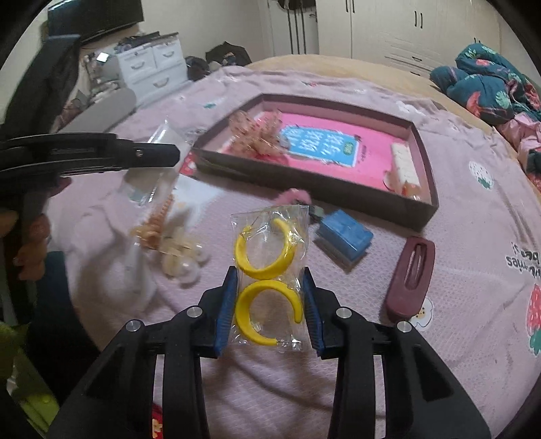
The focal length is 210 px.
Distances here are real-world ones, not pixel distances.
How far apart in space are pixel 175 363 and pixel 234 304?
52 millimetres

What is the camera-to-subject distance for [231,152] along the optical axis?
0.26 meters

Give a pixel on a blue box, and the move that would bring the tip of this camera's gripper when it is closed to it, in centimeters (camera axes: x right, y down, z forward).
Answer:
[345, 236], offset (6.0, -2.5, 2.9)

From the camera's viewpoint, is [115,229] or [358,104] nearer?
[115,229]

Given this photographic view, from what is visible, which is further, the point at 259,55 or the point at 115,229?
the point at 259,55

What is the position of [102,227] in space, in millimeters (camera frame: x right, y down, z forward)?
(-225, 7, 216)

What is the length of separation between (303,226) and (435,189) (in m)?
0.17

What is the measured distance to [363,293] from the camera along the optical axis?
14.8 cm

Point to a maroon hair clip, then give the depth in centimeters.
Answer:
(410, 280), 13.3 centimeters

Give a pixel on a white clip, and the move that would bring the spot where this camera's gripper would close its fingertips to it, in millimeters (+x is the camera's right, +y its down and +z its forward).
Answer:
(404, 165), offset (153, -100, 64)

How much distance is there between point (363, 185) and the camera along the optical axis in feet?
0.58

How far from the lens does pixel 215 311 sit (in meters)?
0.08

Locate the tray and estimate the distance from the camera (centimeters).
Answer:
[338,192], 19.7 centimeters

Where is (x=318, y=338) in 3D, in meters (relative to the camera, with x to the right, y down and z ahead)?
(0.019, 0.044, 0.068)

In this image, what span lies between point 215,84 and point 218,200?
0.54m

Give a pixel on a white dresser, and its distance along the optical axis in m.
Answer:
[152,64], 0.919 m

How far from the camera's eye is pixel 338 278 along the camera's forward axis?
15.9 centimetres

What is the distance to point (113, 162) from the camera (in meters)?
0.10

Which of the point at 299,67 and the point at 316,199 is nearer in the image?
the point at 316,199

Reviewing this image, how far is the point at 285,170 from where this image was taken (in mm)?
204

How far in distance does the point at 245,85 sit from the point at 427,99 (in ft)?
1.75

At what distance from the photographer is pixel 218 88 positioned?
519mm
